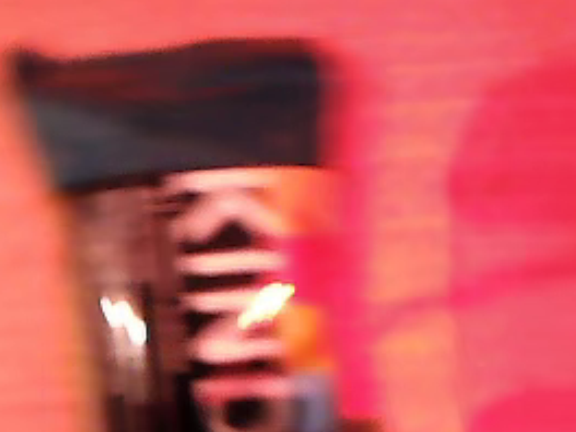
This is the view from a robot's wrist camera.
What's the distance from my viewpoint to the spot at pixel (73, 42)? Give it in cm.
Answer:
Around 15.6 centimetres
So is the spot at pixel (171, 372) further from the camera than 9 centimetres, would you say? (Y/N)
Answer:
Y
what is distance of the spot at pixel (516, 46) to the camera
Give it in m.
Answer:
Around 0.171 metres
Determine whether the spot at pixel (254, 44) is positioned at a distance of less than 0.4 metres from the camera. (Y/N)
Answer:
Y
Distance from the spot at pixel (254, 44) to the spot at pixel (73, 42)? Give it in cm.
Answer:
Around 2.9 centimetres
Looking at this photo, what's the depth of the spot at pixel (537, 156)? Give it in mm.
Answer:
Around 170 millimetres
